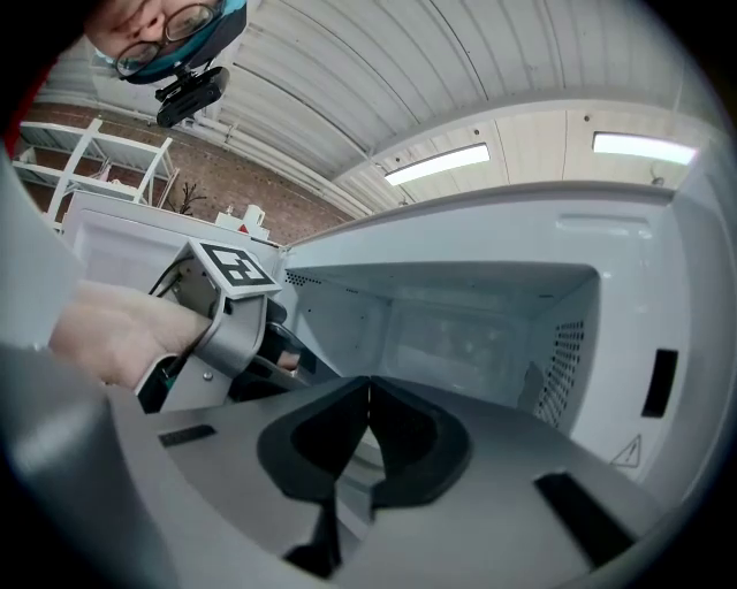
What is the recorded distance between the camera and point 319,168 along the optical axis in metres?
2.030

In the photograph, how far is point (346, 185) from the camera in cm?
230.7

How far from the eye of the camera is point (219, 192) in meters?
1.379

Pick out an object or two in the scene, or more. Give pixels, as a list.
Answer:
- perforated wall [563, 344]

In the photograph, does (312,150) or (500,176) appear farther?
(312,150)

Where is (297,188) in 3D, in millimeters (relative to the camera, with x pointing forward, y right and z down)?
(2010, -947, -1366)

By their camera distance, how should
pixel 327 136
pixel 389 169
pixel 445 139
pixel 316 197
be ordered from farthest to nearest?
pixel 316 197, pixel 389 169, pixel 327 136, pixel 445 139

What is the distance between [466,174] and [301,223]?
2117mm

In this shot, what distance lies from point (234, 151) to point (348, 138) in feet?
4.448

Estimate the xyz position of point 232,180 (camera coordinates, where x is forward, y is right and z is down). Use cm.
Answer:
(144.5, -153.6, -124.7)

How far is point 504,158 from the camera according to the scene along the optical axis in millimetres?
1187

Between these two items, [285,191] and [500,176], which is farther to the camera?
[285,191]

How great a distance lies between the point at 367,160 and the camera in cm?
156.2

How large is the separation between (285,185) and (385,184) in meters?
1.321

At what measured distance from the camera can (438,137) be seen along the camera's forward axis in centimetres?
124.3

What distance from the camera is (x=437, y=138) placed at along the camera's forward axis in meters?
1.262

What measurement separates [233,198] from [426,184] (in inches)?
91.08

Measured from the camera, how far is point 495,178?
149.4 cm
